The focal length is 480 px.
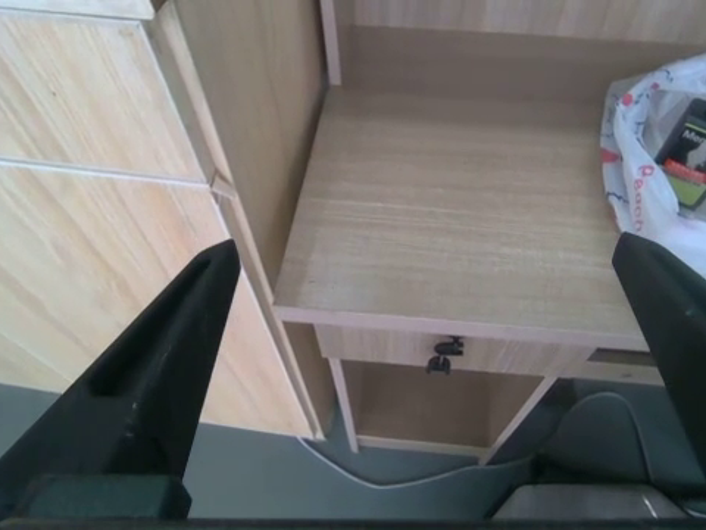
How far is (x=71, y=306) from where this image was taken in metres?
0.617

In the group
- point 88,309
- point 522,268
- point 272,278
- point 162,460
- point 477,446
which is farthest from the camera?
point 477,446

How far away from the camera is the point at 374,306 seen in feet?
1.418

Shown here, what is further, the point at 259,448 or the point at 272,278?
the point at 259,448

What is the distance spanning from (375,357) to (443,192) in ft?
0.642

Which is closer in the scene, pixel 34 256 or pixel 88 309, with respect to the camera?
pixel 34 256

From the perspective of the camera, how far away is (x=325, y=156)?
1.781ft

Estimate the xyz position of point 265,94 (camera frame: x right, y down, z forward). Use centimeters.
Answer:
(-7.8, -15.2, 43.9)

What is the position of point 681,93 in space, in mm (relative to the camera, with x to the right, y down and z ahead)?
(383, -200, 540)

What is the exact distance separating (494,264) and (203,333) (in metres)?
0.388

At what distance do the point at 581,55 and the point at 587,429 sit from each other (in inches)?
31.01

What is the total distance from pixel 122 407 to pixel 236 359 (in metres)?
0.628

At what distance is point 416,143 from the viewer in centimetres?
55.1

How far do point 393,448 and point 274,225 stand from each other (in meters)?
0.694

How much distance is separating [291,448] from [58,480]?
1.064m

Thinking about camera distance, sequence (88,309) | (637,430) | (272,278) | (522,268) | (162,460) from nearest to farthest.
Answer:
(162,460)
(522,268)
(272,278)
(88,309)
(637,430)

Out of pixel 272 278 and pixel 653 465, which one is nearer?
pixel 272 278

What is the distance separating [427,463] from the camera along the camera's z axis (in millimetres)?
1020

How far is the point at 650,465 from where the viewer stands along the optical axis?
987 millimetres

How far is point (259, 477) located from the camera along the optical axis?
1.027 meters

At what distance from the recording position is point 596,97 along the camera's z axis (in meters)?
0.595

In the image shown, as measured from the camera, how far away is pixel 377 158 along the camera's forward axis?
0.540 m

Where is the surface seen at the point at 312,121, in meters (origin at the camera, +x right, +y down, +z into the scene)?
(-0.048, -0.172, 0.587)
